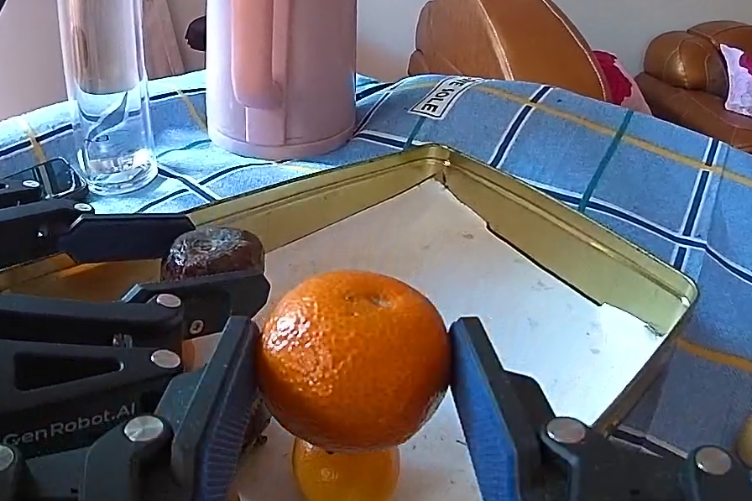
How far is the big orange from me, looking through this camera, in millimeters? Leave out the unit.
100
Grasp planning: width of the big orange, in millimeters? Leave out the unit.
42
